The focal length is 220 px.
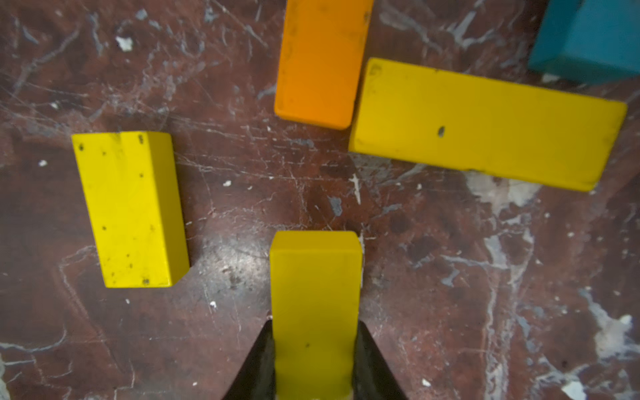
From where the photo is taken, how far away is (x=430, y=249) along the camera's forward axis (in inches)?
4.13

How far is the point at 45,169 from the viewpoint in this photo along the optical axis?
0.339 feet

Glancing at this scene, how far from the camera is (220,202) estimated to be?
103mm

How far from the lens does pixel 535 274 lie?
0.348ft

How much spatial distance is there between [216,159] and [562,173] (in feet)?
0.443

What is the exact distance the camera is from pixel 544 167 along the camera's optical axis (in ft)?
0.269

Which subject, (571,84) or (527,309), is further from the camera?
(527,309)

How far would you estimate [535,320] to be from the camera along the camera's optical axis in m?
0.111

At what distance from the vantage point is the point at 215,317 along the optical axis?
11.5 cm

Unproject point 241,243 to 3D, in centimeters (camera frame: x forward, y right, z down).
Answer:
(10.6, -3.3, 1.9)

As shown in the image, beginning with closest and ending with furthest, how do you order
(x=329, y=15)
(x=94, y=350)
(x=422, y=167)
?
(x=329, y=15)
(x=422, y=167)
(x=94, y=350)

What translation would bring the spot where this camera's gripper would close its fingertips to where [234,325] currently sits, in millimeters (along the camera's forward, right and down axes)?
(21, -41, 9)

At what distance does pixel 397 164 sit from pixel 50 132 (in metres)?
0.154

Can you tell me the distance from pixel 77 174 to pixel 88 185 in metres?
0.025

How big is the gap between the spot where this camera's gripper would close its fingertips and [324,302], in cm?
2.6

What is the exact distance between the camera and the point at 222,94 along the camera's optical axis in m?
0.094

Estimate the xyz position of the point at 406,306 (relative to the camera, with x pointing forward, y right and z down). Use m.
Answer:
(0.111, 0.046, 0.049)

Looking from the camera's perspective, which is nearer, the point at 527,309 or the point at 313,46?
the point at 313,46

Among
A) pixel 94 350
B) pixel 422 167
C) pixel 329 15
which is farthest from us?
pixel 94 350

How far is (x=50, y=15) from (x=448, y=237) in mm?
189

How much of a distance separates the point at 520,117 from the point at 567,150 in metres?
0.021

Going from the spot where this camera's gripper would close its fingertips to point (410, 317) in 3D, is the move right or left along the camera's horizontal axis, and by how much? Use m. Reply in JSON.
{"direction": "right", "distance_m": 0.048}

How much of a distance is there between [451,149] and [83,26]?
0.151 m

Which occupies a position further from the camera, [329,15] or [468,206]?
[468,206]

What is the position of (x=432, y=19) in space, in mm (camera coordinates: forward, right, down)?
(87, 46, -65)

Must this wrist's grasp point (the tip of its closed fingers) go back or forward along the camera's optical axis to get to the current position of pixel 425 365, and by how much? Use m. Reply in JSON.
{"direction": "forward", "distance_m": 0.023}

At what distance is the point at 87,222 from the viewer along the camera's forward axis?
10.8cm
